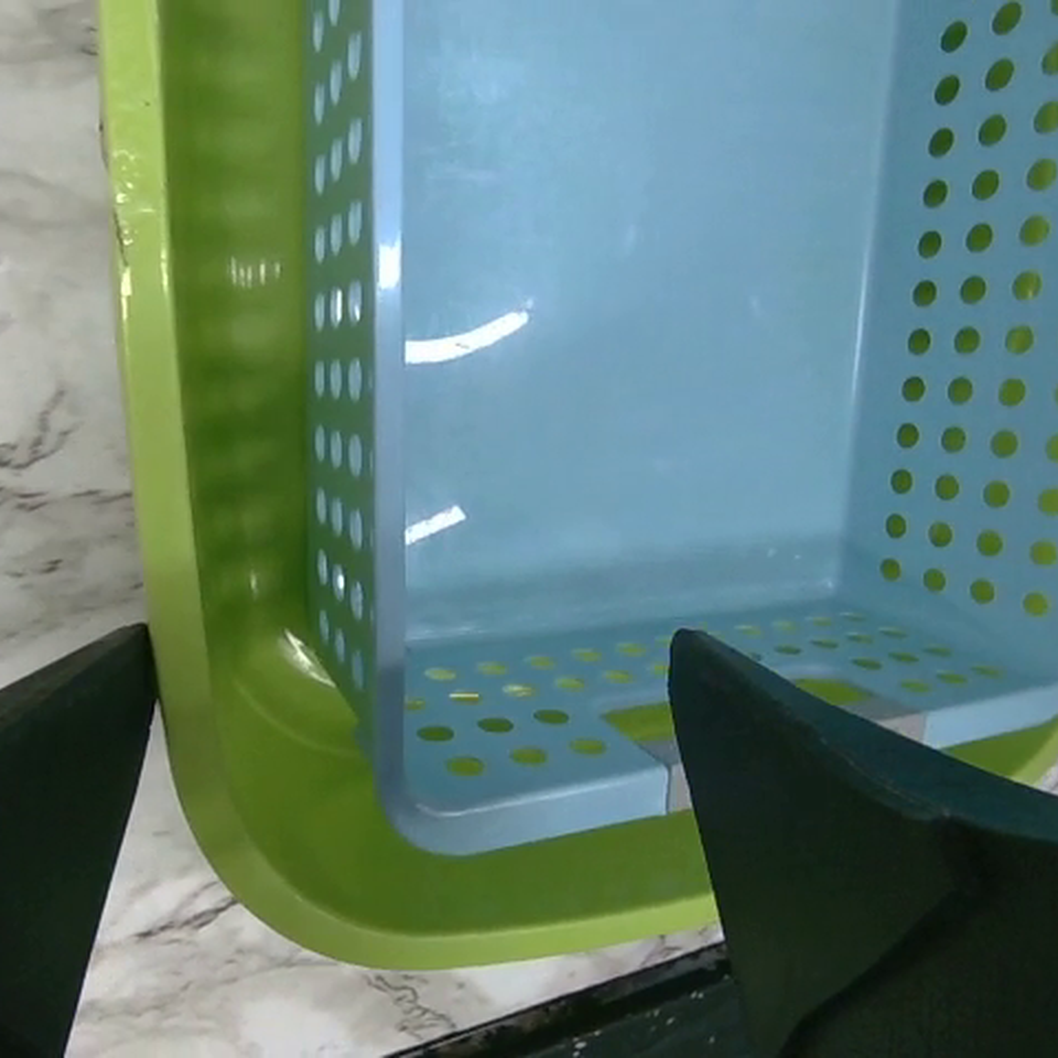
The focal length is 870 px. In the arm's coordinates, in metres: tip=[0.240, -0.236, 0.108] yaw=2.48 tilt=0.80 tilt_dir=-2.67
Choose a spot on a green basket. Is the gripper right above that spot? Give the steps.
Green basket: pixel (206, 133)
Spot straight below the gripper: (378, 624)
Gap right in the picture ≈ -0.018 m
Gap up in the picture ≈ 0.103 m
Picture right, in the arm's axes = (cos(yaw), sin(yaw)) = (cos(2.48), sin(2.48)) = (-0.789, 0.614)
Picture up, in the arm's axes = (-sin(yaw), cos(yaw)) = (-0.614, -0.789)
Move = gap right × picture right + gap up × picture up = -0.018 × (-0.789, 0.614) + 0.103 × (-0.614, -0.789) = (-0.049, -0.092) m
Target = tip + move = (0.240, -0.236) + (-0.049, -0.092) = (0.191, -0.328) m
Distance to move = √((-0.049)² + (-0.092)²) = 0.104 m
Lined up (within 0.02 m)? 0.104 ≥ 0.02, so no
